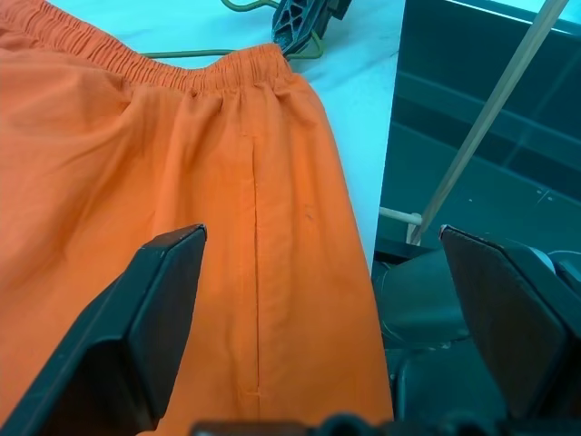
<question>So how far away from us is the spot at pixel [276, 403] in this picture?</question>
<answer>0.134 meters</answer>
<question>How far away does the spot at pixel [147, 260] sit from the point where this was shot?</question>
<answer>0.076 meters</answer>
<question>So is the spot at pixel [342, 243] further from the camera than 0.2 meters, would you say?</question>
<answer>no</answer>
<question>Depth comparison between the spot at pixel [356, 161] and the spot at pixel [270, 301]: which is farther?</question>
<answer>the spot at pixel [356, 161]</answer>
